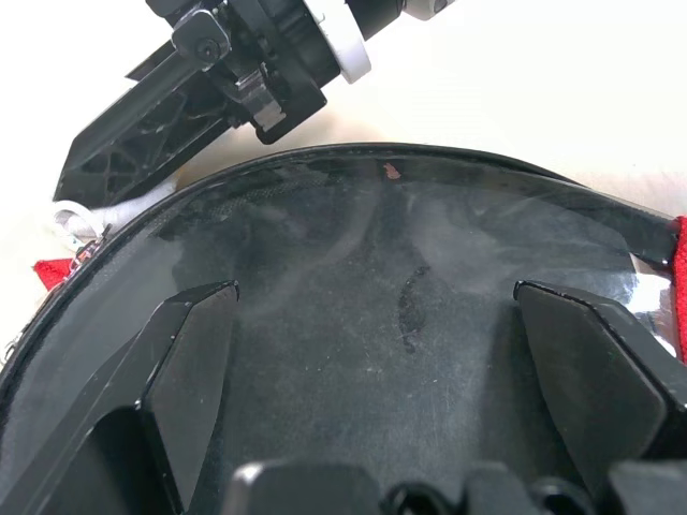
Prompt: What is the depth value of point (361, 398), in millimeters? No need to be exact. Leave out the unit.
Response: 94

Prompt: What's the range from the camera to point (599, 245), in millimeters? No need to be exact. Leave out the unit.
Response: 112

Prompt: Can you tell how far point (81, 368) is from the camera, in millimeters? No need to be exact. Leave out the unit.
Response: 99

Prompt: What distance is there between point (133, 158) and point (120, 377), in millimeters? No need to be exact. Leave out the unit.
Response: 85

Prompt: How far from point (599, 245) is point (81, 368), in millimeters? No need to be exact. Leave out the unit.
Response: 134

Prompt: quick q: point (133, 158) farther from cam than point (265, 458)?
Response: yes

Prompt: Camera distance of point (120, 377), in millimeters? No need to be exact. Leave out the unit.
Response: 62

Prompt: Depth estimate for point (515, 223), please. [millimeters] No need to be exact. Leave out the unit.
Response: 119

